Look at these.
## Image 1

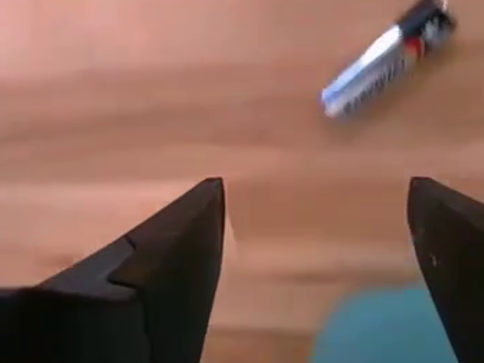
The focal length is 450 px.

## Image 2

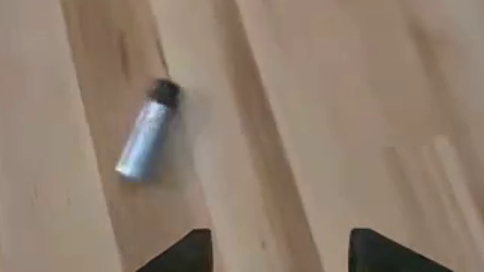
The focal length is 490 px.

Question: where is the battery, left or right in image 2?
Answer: left

